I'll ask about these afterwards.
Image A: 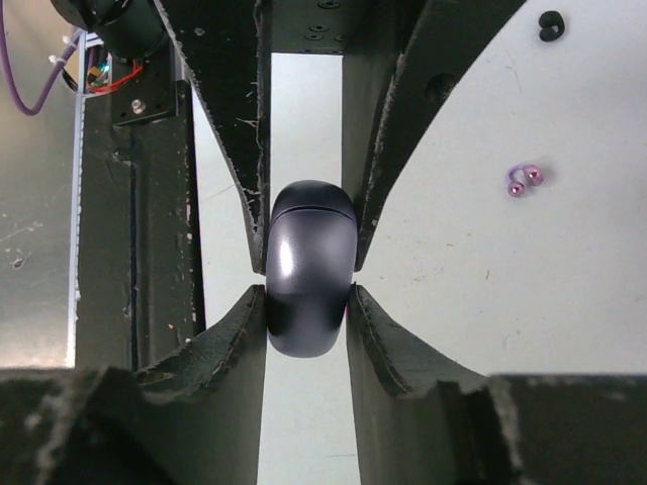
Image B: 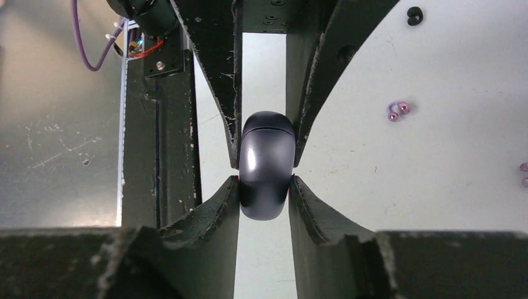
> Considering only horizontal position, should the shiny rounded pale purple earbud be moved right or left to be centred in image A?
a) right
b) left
b
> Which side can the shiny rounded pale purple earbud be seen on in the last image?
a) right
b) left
a
